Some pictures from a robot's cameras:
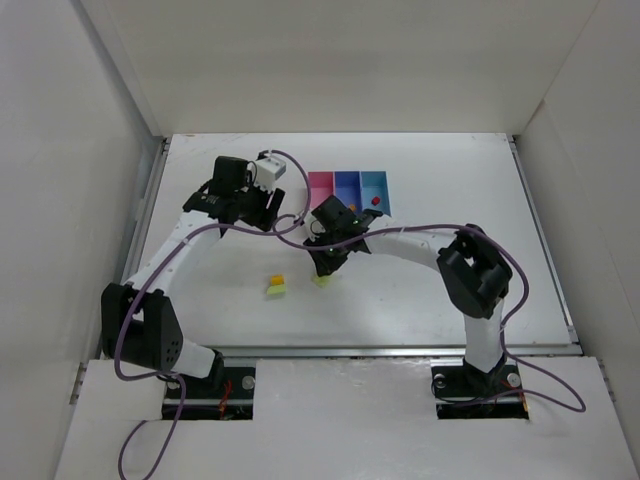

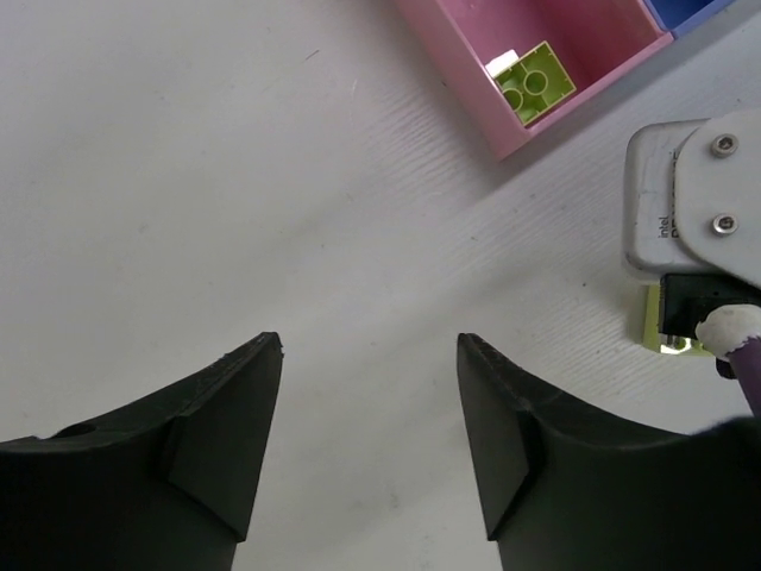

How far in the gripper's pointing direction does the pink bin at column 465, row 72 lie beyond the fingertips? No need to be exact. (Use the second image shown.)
Approximately 6 inches.
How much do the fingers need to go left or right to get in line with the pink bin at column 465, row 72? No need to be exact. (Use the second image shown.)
Right 2 inches.
